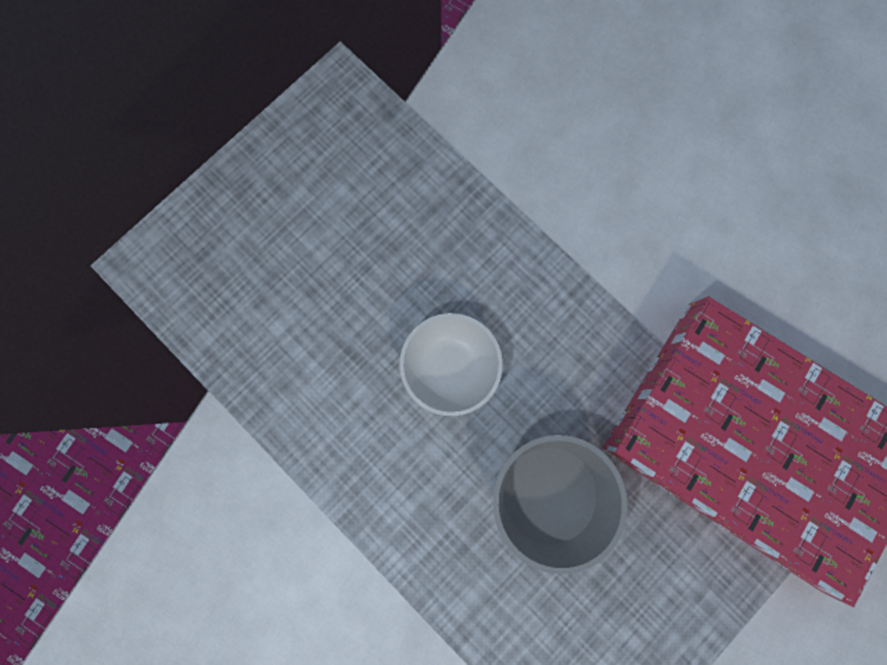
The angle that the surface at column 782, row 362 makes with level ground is 0 deg.
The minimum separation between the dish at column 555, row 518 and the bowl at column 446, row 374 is 0.043 m.
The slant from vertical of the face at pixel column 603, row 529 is 12 deg.
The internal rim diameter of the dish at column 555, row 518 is 0.090 m.
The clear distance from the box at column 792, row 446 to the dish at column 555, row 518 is 0.009 m.
